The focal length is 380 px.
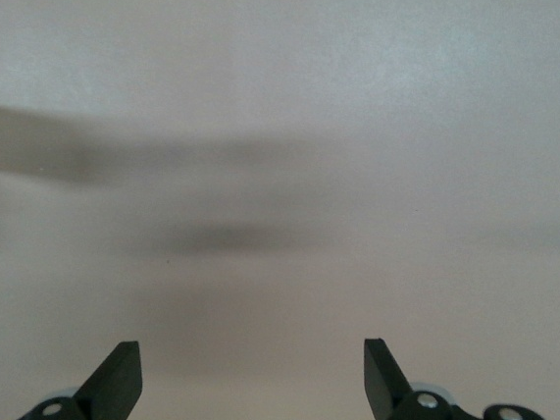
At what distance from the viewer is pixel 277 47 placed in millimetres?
376

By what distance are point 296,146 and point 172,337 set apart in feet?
0.94

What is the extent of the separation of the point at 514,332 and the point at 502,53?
0.30m

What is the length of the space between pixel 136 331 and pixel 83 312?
73 mm

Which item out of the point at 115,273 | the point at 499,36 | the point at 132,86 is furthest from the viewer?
the point at 115,273

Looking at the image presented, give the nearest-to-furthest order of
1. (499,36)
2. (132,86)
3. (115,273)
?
(499,36) < (132,86) < (115,273)

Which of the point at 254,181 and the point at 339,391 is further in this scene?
the point at 339,391

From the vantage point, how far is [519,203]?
1.282ft

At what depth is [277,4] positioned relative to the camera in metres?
0.36

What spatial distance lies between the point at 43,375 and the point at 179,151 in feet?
1.24

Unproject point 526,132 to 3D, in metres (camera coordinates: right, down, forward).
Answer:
(0.243, -0.076, 0.372)

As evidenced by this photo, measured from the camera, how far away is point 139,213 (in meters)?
0.44

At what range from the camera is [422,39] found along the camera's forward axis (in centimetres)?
36.0

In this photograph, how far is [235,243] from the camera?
436 millimetres

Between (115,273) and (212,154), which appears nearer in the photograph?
(212,154)

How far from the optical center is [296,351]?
1.525 feet

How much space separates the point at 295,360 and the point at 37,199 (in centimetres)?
36.7

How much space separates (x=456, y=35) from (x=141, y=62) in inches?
12.34

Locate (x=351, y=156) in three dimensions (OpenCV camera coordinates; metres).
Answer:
(0.074, -0.056, 0.396)

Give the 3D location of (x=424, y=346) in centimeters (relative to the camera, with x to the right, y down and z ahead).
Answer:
(16.9, 16.1, 44.6)

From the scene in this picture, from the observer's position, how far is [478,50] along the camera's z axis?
357mm

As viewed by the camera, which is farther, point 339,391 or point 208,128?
point 339,391

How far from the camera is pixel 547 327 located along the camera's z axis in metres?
0.42
